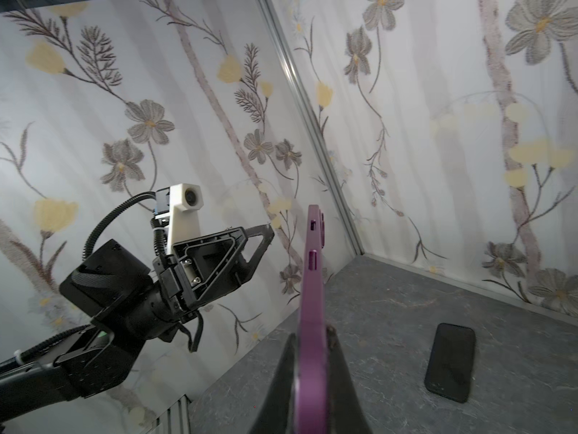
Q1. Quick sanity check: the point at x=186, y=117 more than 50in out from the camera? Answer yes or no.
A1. no

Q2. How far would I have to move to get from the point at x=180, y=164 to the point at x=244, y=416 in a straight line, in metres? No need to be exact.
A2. approximately 0.62m

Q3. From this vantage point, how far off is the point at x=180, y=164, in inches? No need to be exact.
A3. approximately 28in

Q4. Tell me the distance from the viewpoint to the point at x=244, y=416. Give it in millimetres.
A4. approximately 615mm

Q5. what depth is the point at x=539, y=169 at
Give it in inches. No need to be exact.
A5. approximately 16in

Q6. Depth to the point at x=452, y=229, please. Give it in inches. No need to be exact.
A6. approximately 24in

